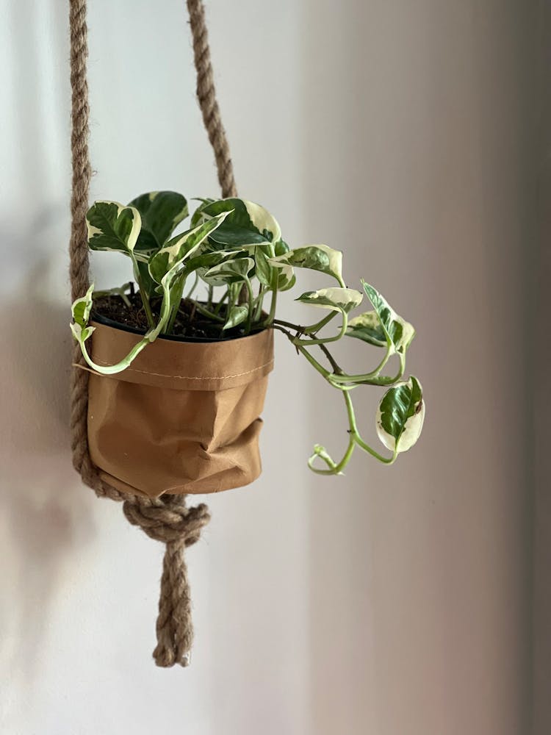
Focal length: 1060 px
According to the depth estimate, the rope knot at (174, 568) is 82 cm from the camera.
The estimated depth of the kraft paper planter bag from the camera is 72 cm.
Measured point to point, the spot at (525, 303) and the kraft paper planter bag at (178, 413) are 46 cm apart.
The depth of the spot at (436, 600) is 105 cm.
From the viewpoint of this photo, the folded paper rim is 70 cm away.
